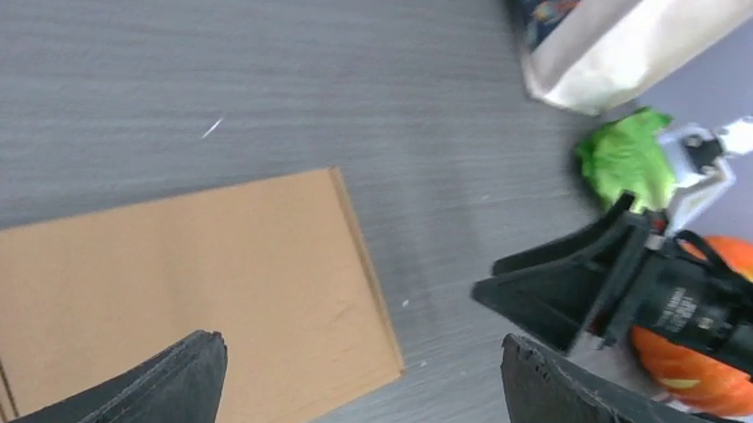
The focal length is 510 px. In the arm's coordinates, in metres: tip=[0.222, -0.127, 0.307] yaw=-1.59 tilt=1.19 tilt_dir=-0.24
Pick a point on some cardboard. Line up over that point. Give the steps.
Cardboard: at (261, 263)
Where the gripper would land: (179, 385)
Error right in the picture: about 0.038 m
Error up in the picture: about 0.086 m
Picture right, in the arm's axes = (cos(yaw), sin(yaw)) = (cos(-1.59), sin(-1.59)) = (-0.019, -1.000)
Picture up, in the arm's axes = (-sin(yaw), cos(yaw)) = (1.000, -0.019)
Move = error right * picture right + error up * picture up = 0.038 * (-0.019, -1.000) + 0.086 * (1.000, -0.019) = (0.085, -0.040) m
Goal = tip + move = (0.222, -0.127) + (0.085, -0.040) = (0.307, -0.167) m
Distance to move = sqrt(0.085^2 + (-0.040)^2) = 0.094 m
Lined up before moving (within 0.02 m)? 0.094 >= 0.02, so no
